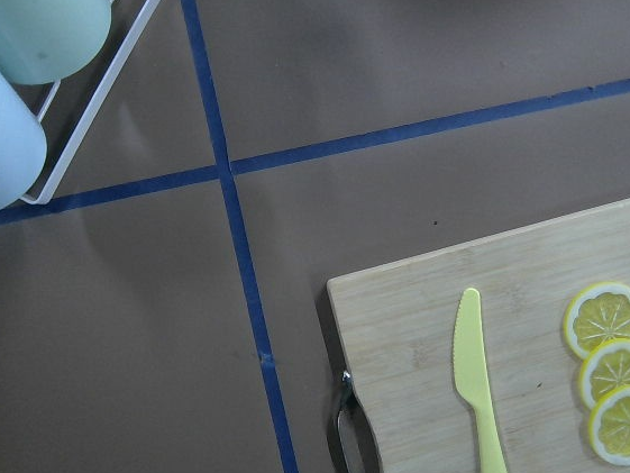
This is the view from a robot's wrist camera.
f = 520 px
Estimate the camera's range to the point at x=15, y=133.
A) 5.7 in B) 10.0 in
B
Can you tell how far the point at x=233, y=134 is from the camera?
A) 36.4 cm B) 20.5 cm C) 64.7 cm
A
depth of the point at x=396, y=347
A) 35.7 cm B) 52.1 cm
A
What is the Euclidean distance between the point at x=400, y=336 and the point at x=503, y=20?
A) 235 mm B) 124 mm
A
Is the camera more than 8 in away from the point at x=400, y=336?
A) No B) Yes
B
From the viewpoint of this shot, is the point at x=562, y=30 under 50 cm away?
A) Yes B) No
A
